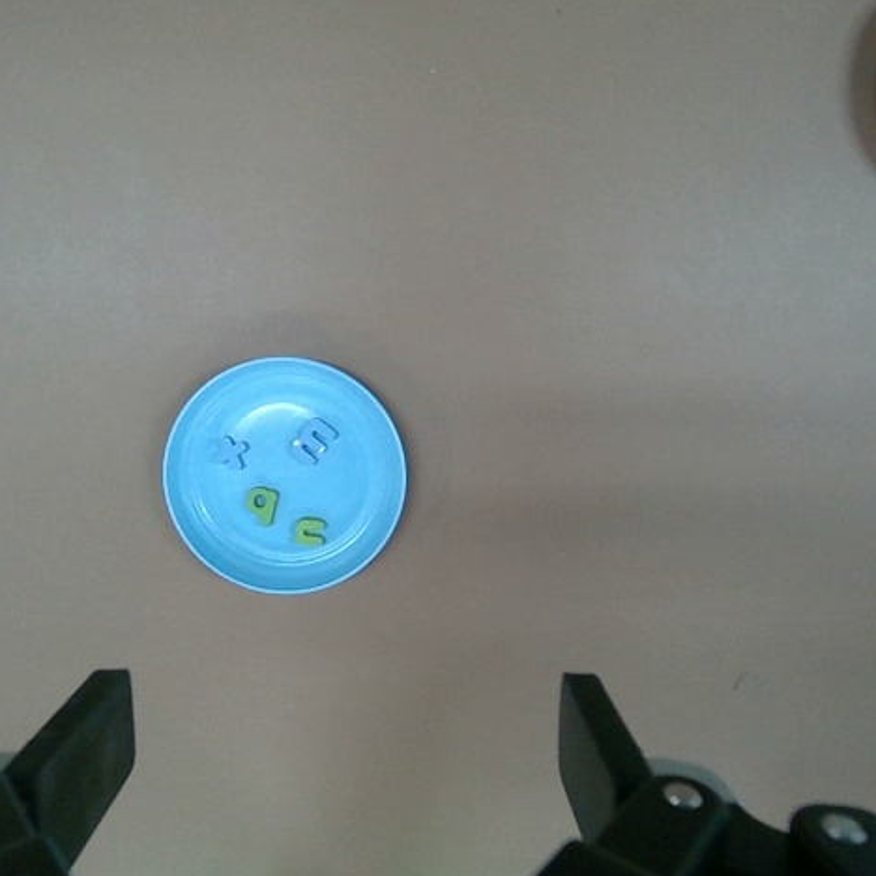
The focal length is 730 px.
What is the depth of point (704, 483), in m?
0.638
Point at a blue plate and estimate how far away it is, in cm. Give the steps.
Location: (283, 452)
Opposite edges: (163, 475), (405, 475)
Apparent size = 405 - 163 = 242 px
Physical size: about 19.9 cm
Depth = focal length * physical size / apparent size = 730 * 19.9 / 242 = 60.0 cm
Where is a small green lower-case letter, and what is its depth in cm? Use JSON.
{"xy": [262, 498], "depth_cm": 61.6}
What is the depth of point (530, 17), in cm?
57.4
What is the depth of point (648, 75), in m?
0.584
